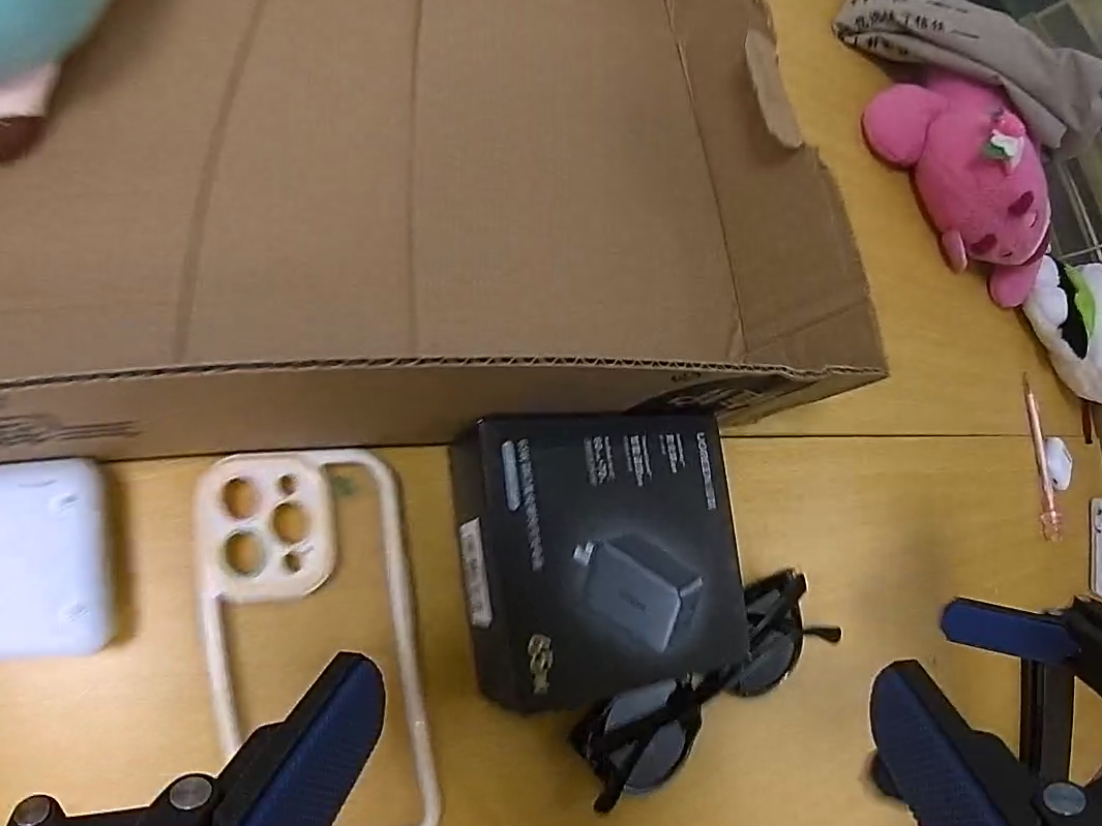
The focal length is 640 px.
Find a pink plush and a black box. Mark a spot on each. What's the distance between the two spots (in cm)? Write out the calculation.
Pink plush: at (951, 128), depth: about 41.4 cm
Black box: at (600, 567), depth: about 21.7 cm
Offset in the image plane: about 41.9 cm
Depth offset = 41.4 - 21.7 = 19.7 cm
Total distance = sqrt(offset in the image plane^2 + depth offset^2) = sqrt(41.9^2 + 19.7^2) = 46.3 cm
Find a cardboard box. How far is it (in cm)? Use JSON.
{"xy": [427, 132], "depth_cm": 24.8}
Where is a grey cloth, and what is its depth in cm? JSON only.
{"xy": [893, 17], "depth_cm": 43.3}
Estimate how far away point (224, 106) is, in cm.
20.1
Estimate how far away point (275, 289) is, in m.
0.21
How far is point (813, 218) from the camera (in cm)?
27.7
